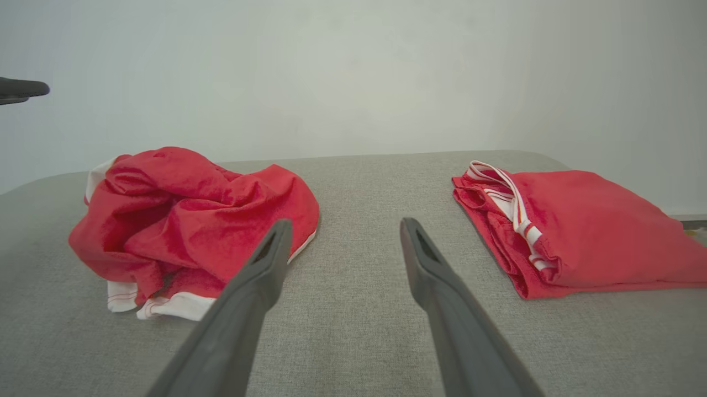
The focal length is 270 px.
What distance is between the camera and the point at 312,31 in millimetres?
527

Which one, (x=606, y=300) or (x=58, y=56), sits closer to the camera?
(x=606, y=300)

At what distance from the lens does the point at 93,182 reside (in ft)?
0.813

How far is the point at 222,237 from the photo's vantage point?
8.82 inches

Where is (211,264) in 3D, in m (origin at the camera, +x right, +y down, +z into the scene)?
(-0.112, 0.036, 0.210)

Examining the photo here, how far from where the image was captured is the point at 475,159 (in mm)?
441

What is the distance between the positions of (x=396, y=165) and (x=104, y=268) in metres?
0.368

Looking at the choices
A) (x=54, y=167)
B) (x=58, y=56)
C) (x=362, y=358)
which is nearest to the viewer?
(x=362, y=358)

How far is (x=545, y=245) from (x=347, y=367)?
17.5cm

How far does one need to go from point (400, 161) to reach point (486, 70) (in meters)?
0.311

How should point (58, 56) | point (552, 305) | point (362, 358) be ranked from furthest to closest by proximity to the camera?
point (58, 56) > point (552, 305) > point (362, 358)

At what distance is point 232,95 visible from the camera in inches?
23.50

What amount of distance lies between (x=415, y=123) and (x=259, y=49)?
0.363 m

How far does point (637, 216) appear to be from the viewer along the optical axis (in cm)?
24.8

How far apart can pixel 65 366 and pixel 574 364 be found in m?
0.366

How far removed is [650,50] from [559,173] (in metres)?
0.487

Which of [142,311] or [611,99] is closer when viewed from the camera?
[142,311]

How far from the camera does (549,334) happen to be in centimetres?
19.0

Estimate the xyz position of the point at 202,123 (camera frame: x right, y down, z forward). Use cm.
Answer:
(-35.9, -22.4, 63.3)

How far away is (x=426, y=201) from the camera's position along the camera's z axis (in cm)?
32.5

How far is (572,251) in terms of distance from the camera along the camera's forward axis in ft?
0.678

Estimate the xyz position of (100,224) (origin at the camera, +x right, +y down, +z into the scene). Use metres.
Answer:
(-0.193, 0.004, 0.200)

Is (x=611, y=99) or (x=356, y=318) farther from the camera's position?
(x=611, y=99)
